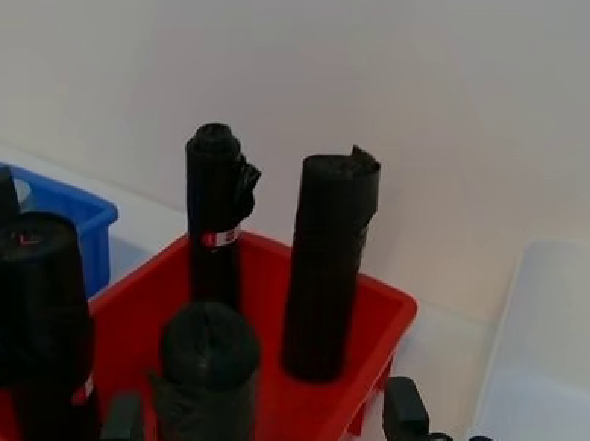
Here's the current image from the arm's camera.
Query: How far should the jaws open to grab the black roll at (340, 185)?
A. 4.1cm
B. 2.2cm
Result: A
